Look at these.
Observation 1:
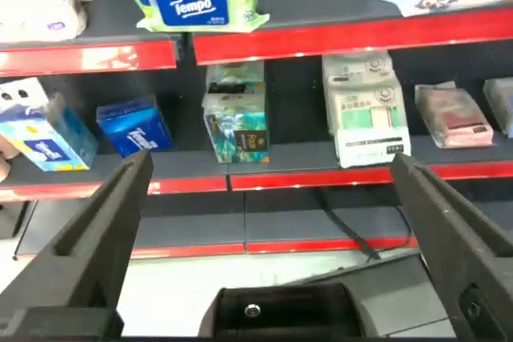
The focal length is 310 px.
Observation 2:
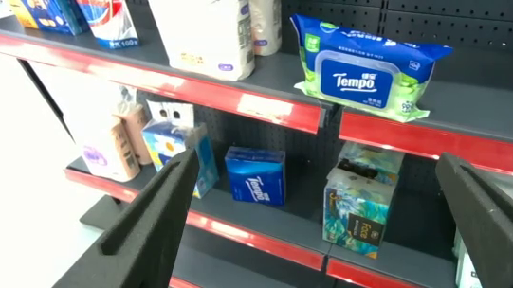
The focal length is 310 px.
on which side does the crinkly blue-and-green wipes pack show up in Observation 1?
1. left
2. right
1.
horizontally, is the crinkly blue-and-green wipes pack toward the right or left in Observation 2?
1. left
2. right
2.
